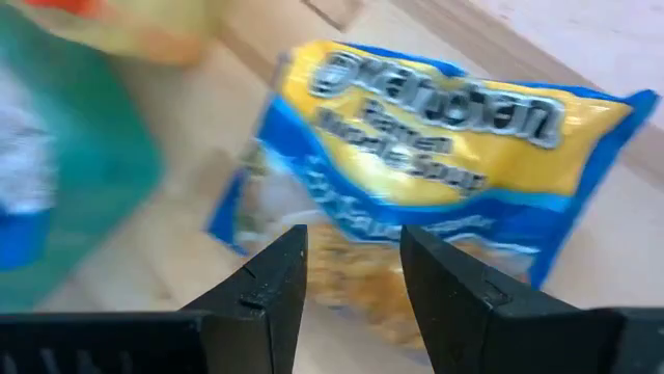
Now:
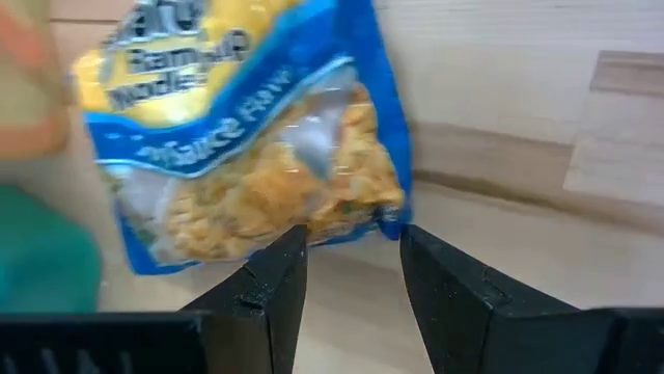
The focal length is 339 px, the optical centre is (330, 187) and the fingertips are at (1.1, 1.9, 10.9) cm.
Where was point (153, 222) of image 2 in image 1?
[269, 223]
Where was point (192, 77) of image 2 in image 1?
[404, 160]
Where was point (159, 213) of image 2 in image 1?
[283, 222]
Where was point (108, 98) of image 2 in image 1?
[315, 109]
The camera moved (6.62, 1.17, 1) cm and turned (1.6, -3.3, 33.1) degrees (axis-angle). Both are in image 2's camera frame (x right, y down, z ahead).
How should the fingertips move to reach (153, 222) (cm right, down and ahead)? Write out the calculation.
Same point in image 1: (269, 223)
Lens distortion: small
Without the rotation = (269, 223) rotated by (-1.6, 3.3, -33.1) degrees = (320, 254)
Parallax in x = 320 − 153 = 167 px
Pixels from centre = 320 − 330 = -10 px
Depth = (focal length × move right − pixels from centre × move ahead) ÷ parallax = (339 × 6.62 − (-10) × 1) ÷ 167 = (2244.18 − (-10)) ÷ 167 = 2254.18 ÷ 167 = 13.5 cm
Right of the camera = (x − centre x) × depth ÷ focal length = (153 − 330) × 13.5 ÷ 339 = -7.0 cm
Down from the camera = (y − centre y) × depth ÷ focal length = (222 − 187) × 13.5 ÷ 339 = 1.4 cm
Offset = (right, down, depth) − fingertips = (-7.0, 1.4, 13.5) − (1.1, 1.9, 10.9) = (-8.1, -0.5, 2.6) cm
Between the fingers? no
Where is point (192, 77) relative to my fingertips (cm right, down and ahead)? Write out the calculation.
Same point in image 1: (404, 160)
Lens distortion: small
Without the rotation = (404, 160) rotated by (-1.6, 3.3, -33.1) degrees = (399, 127)
Parallax in x = 399 − 192 = 207 px
Pixels from centre = 399 − 330 = 69 px
Depth = (focal length × move right − pixels from centre × move ahead) ÷ parallax = (339 × 6.62 − 69 × 1) ÷ 207 = (2244.18 − 69) ÷ 207 = 2175.18 ÷ 207 = 10.5 cm
Right of the camera = (x − centre x) × depth ÷ focal length = (192 − 330) × 10.5 ÷ 339 = -4.3 cm
Down from the camera = (y − centre y) × depth ÷ focal length = (77 − 187) × 10.5 ÷ 339 = -3.4 cm
Offset = (right, down, depth) − fingertips = (-4.3, -3.4, 10.5) − (1.1, 1.9, 10.9) = (-5.4, -5.3, -0.4) cm
Between the fingers? no
